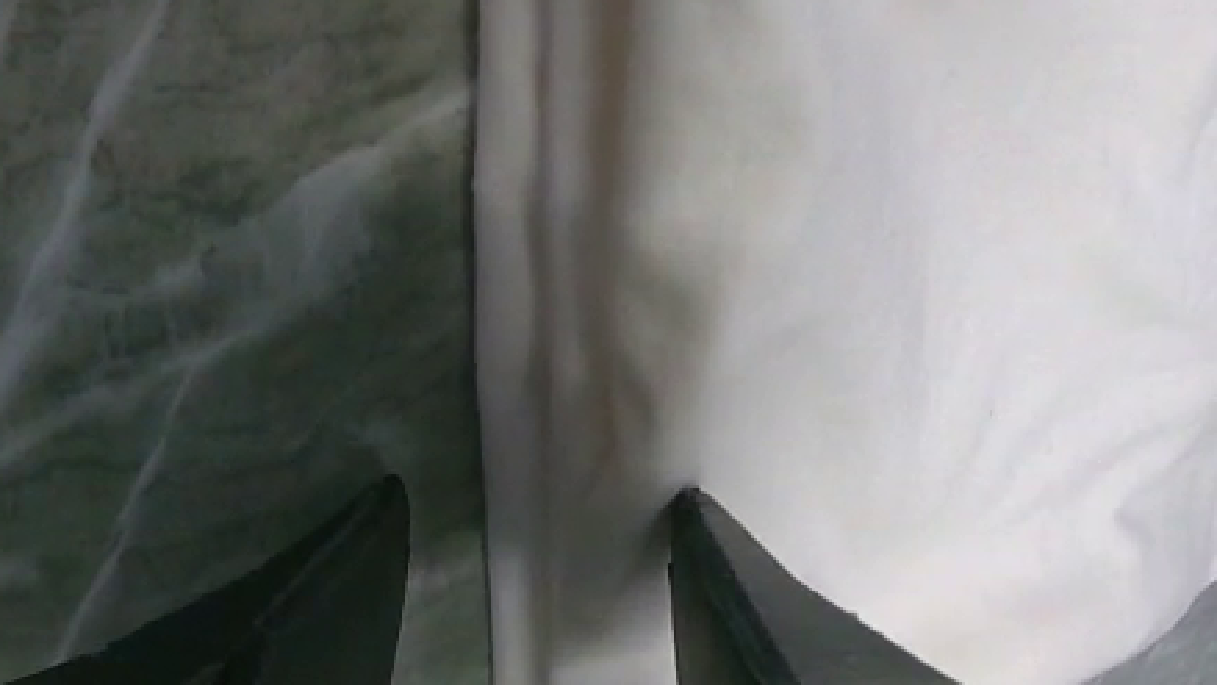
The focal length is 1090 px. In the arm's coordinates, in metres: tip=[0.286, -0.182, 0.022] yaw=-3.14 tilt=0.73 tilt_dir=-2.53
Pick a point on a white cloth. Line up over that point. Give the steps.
White cloth: pixel (957, 62)
Going straight down, the gripper lands at: (510, 492)
Offset right in the image ~ 0.063 m
Offset up in the image ~ 0.055 m
Image right, in the arm's axes = (cos(yaw), sin(yaw)) = (cos(-3.14), sin(-3.14)) = (-1.000, -0.002)
Image up, in the arm's axes = (-sin(yaw), cos(yaw)) = (0.002, -1.000)
Move = offset right * image right + offset up * image up = 0.063 * (-1.000, -0.002) + 0.055 * (0.002, -1.000) = (-0.063, -0.055) m
New position = tip + move = (0.286, -0.182) + (-0.063, -0.055) = (0.223, -0.237) m
Length of the move = sqrt((-0.063)**2 + (-0.055)**2) = 0.084 m
Already lined up (within 0.02 m)? 0.084 >= 0.02, so no
